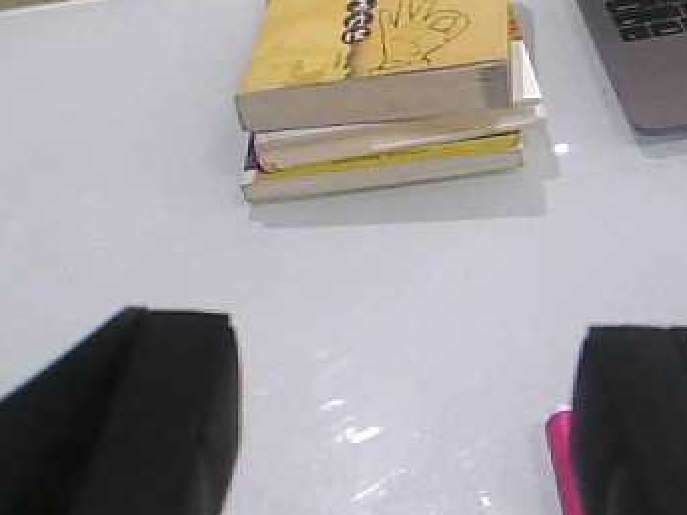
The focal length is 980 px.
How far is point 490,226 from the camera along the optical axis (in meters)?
0.49

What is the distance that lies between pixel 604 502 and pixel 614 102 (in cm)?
48.1

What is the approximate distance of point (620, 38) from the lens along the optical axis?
581 millimetres

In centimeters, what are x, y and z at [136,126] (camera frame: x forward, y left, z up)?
(62.4, 13.0, 8.3)

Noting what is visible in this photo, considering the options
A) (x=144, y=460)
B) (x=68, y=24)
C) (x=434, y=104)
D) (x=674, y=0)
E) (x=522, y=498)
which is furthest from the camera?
(x=68, y=24)

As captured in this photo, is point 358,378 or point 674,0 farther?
point 674,0

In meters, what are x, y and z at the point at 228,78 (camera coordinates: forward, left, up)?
(0.648, 0.076, 0.119)

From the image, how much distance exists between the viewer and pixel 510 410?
0.41 meters

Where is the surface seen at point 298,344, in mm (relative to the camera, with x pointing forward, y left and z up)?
(457, 20, -39)

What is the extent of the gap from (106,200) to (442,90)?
0.21 m

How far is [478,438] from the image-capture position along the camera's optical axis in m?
0.40

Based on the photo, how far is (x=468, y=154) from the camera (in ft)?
1.68

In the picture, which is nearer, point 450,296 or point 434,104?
point 450,296

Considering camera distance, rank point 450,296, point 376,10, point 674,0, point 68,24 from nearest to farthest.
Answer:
1. point 450,296
2. point 376,10
3. point 674,0
4. point 68,24

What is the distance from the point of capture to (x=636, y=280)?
0.44 metres

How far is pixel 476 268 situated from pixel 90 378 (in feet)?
1.25

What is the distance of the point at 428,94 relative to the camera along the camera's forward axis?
19.52 inches

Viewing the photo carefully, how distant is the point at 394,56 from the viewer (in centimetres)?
50.2

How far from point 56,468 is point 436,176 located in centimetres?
44.8

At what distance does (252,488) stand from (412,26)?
256 millimetres

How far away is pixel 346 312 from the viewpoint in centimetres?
46.6

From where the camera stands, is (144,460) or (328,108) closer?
(144,460)

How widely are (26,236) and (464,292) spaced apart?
252 mm
